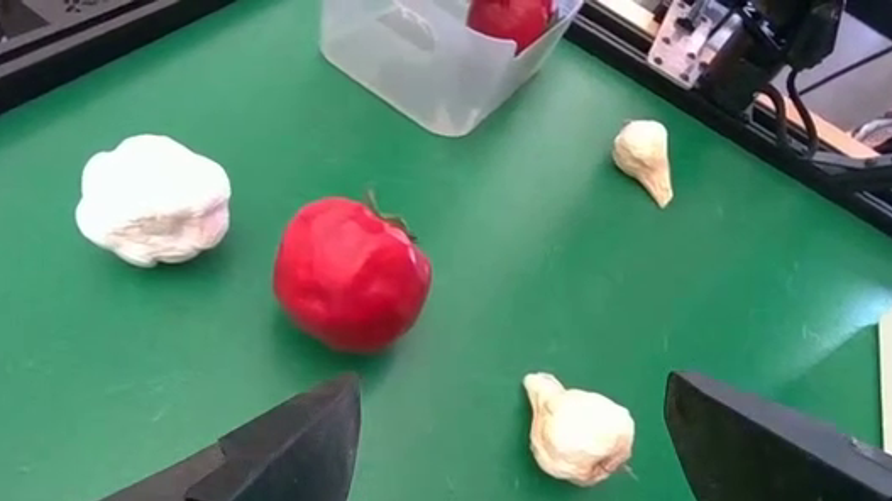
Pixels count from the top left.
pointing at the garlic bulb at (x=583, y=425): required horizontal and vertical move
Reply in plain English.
Move 0.043m to the right and 0.075m down.
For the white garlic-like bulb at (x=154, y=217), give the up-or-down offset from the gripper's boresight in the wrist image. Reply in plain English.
Go 0.014m up.
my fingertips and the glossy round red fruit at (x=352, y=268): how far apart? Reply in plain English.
It measures 0.129m.
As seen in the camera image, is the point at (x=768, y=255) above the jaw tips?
Yes.
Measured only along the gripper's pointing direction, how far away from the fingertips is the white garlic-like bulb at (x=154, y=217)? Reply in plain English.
Still 0.131m.
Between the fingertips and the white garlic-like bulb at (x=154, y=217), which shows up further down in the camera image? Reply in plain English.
In the camera image, the fingertips appear further down.
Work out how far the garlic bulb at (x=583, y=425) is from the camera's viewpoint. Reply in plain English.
0.243m or so.
